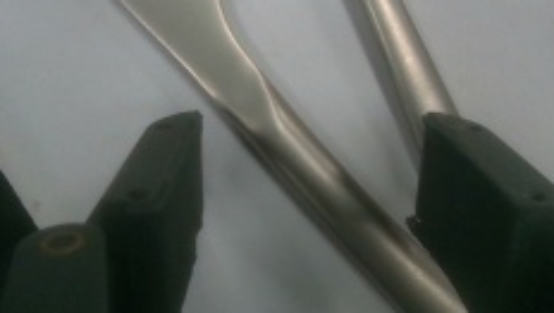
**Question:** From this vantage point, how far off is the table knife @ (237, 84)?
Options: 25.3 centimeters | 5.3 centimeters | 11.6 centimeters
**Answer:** 11.6 centimeters

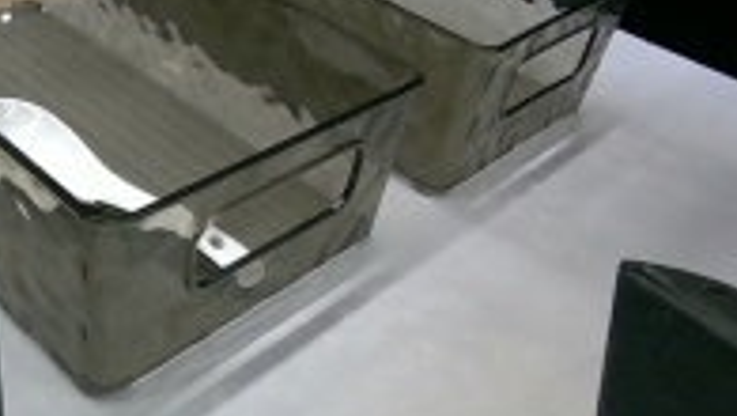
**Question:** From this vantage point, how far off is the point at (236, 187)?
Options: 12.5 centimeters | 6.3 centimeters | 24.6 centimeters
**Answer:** 24.6 centimeters

